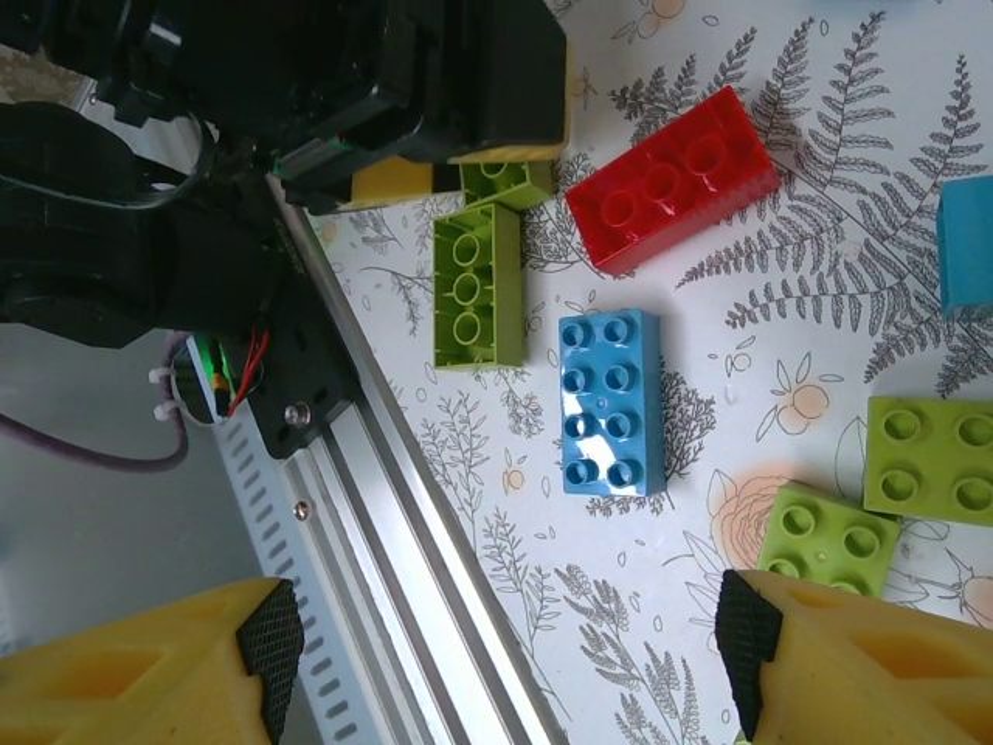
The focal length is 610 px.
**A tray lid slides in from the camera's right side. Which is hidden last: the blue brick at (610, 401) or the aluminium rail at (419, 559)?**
the aluminium rail

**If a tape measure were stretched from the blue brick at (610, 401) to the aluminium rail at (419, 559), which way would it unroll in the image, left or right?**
left

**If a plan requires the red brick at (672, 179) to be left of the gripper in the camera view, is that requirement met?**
no

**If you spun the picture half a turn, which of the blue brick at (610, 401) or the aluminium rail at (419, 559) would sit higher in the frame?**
the aluminium rail

